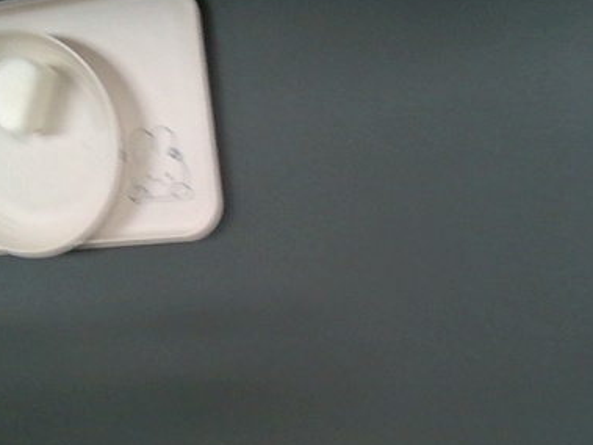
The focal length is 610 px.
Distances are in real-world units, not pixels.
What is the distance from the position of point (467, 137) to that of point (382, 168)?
70mm

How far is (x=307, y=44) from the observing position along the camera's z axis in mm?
502

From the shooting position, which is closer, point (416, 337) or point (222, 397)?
point (416, 337)

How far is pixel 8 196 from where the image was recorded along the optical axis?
22.47 inches

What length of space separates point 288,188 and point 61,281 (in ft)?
0.787

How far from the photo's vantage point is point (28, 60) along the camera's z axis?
537 mm

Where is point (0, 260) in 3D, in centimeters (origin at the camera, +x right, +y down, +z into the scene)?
(-28.9, 3.8, 58.3)

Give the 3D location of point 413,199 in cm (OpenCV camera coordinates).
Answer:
(9.6, -1.8, 50.2)

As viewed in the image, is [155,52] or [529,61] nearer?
[529,61]

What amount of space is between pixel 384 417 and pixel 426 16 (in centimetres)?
33.8

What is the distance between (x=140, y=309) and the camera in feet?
1.842

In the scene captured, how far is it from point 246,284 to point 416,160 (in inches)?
7.15

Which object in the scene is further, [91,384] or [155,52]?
[91,384]

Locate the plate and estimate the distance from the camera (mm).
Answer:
[19,195], 568 mm

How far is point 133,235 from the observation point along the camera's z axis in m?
0.549

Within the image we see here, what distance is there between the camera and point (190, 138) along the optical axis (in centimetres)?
52.7

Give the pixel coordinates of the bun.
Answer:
(25, 94)

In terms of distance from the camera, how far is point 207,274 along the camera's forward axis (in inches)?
21.43

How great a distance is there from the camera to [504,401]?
51.1 centimetres

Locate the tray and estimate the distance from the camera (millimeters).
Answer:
(171, 63), 521 millimeters
